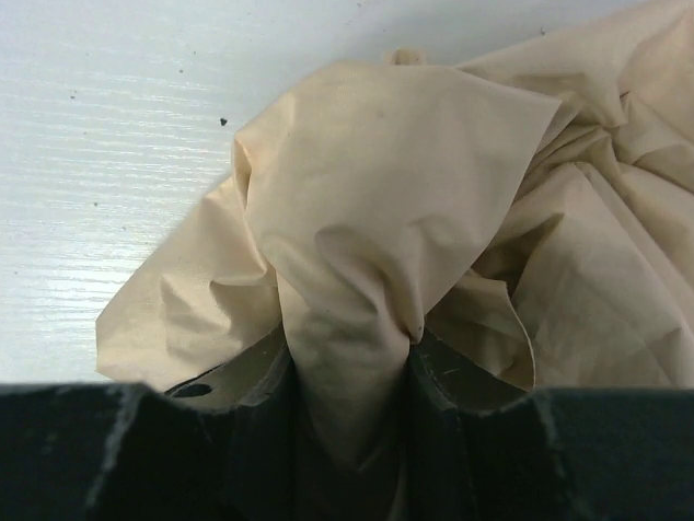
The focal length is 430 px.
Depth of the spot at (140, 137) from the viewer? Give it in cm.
15
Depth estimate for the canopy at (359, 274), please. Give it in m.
0.11
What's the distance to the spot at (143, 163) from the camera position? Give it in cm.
15
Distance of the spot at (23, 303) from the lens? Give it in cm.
16
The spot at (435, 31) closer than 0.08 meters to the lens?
No.
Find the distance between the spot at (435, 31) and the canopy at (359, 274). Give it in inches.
4
